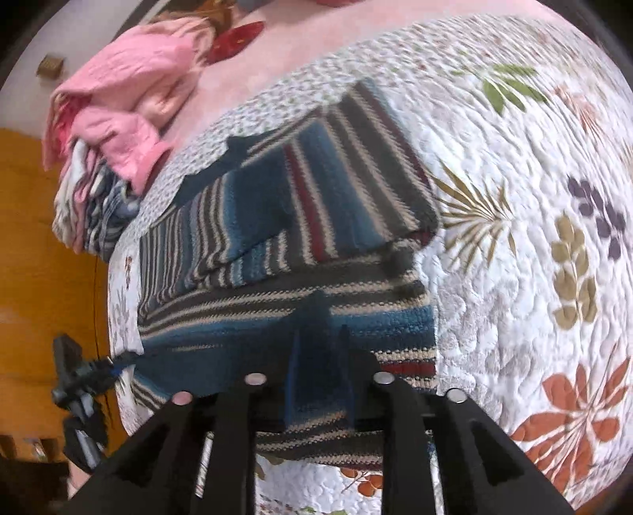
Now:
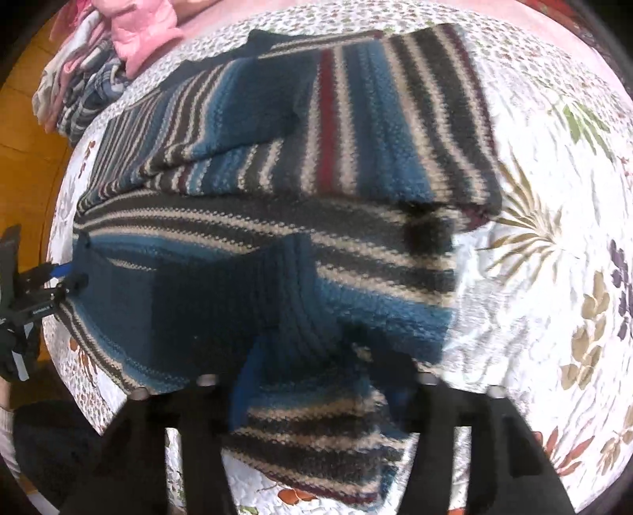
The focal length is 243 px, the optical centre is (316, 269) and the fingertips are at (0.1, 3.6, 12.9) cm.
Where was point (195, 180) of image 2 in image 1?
[236, 275]
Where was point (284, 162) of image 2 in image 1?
[291, 247]
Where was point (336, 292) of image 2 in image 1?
[350, 321]
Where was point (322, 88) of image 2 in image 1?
[295, 182]
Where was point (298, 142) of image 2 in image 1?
[295, 230]
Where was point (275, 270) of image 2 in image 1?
[308, 320]
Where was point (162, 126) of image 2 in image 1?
[193, 239]
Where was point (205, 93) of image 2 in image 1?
[216, 208]
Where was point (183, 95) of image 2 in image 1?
[200, 211]
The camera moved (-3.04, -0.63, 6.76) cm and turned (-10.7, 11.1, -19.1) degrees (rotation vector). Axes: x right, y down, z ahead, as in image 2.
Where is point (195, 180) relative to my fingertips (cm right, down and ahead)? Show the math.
Same point in image 1: (236, 275)
Lens distortion: too large to triangulate
Estimated depth ≈ 16.1 cm
Right of the camera ≈ -9.3 cm
Down from the camera ≈ -6.8 cm
Offset = (right, down, depth) - fingertips = (-9.3, -6.8, 16.1) - (0.1, 3.6, 12.9) = (-9.4, -10.4, 3.2) cm
If I closed now, would that point be between the fingertips? no
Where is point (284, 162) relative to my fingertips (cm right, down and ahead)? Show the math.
Same point in image 1: (291, 247)
Lens distortion: small
With the camera's turn undone = (291, 247) rotated by (10.7, -11.1, 19.1) degrees = (258, 183)
Shift in x = 258 - 284 = -26 px
Pixels from centre = 258 - 316 = -58 px
Depth = (focal length × move right - pixels from centre × move ahead) / shift = (243 × (-3.04) - (-58) × 6.76) / (-26) = (-738.72 - (-392.08)) / (-26) = -346.64 / (-26) = 13.3 cm
Right of the camera ≈ -1.9 cm
Down from the camera ≈ -6.3 cm
Offset = (right, down, depth) - fingertips = (-1.9, -6.3, 13.3) - (0.1, 3.6, 12.9) = (-2.0, -9.9, 0.4) cm
If I closed now, would that point be between the fingertips? no
